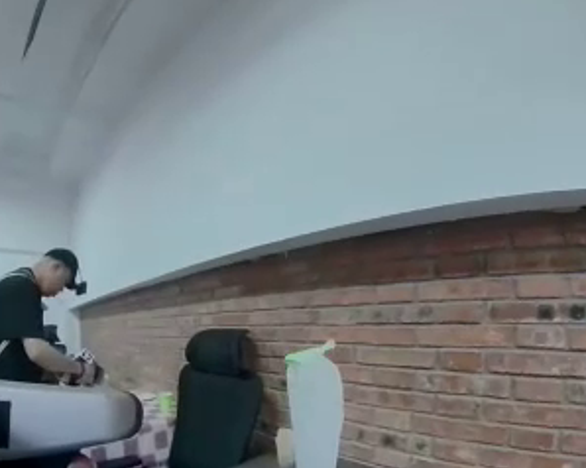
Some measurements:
Input: Could you check which is nearer to the camera, the point at (195, 128) or the point at (264, 266)?
(a) the point at (264, 266)
(b) the point at (195, 128)
Output: a
Input: How far from the camera would you say the point at (390, 368) is?
(a) 199 cm
(b) 96 cm
(c) 138 cm
(d) 67 cm
Output: d
Input: Which object lies further away from the lens, the point at (58, 390) or the point at (492, 439)?
(a) the point at (492, 439)
(b) the point at (58, 390)
Output: a
Input: I'm trying to tell which is farther from the camera, the point at (512, 124) or the point at (278, 349).
(a) the point at (512, 124)
(b) the point at (278, 349)
Output: b
Input: Any idea how far the point at (58, 390) is from the point at (278, 349)?
(a) 56 cm
(b) 140 cm
(c) 88 cm
(d) 223 cm
Output: c
